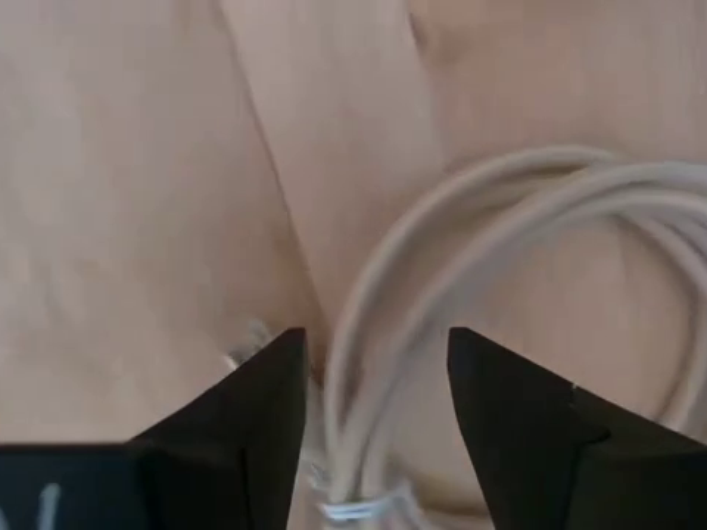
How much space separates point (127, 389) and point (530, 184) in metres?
0.128

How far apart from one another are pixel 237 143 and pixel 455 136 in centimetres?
6.1

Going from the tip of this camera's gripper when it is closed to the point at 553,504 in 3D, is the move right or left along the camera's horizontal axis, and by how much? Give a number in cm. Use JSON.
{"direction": "right", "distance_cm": 2.1}

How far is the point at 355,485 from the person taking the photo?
0.442 ft

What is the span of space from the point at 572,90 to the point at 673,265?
0.064m

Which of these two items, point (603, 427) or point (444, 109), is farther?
point (444, 109)

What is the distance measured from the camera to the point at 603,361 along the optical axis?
15.4cm

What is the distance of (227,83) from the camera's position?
12.5cm

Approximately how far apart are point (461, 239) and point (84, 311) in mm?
107

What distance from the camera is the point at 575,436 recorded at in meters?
0.062

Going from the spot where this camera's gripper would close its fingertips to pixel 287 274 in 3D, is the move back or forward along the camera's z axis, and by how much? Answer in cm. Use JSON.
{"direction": "forward", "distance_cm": 2.6}

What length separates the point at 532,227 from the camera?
0.421ft

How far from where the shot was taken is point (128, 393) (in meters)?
0.134

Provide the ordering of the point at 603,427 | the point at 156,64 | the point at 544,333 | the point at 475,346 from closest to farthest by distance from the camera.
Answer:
the point at 603,427, the point at 475,346, the point at 156,64, the point at 544,333

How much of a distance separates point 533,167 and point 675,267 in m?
0.061

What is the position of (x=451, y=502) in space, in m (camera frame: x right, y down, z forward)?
(0.032, 0.078, 0.155)

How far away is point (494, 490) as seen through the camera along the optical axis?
0.084 m

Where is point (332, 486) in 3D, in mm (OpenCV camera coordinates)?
(-6, 63, 134)

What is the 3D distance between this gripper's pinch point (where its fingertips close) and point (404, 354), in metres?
0.022

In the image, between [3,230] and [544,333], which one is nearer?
[3,230]

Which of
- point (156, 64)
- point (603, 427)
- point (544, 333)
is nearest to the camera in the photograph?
point (603, 427)

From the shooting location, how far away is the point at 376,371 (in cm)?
13.1

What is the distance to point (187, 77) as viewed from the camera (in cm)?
12.3

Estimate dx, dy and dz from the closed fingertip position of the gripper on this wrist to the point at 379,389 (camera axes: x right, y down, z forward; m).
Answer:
(0.000, 0.014, 0.021)

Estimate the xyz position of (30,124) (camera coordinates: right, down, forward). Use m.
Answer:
(-0.083, -0.036, 0.119)

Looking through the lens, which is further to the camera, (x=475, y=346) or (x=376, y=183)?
(x=376, y=183)

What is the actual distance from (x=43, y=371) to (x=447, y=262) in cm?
11.6
